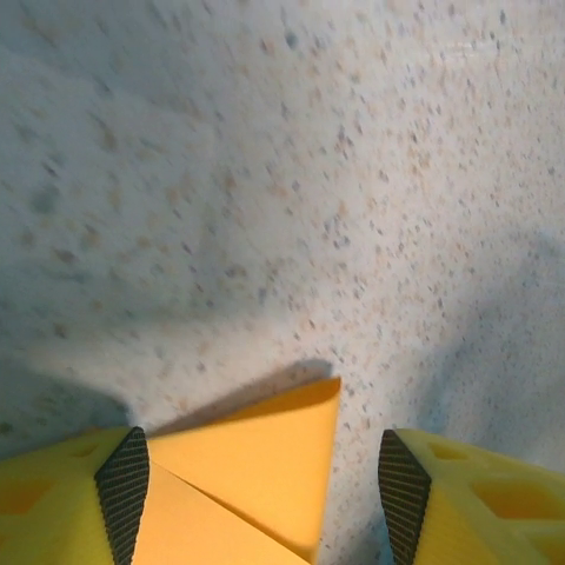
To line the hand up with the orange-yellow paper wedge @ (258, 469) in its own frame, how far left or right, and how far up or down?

Left 1 millimetre / down 25 millimetres

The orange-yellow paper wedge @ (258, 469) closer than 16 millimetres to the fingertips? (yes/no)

No

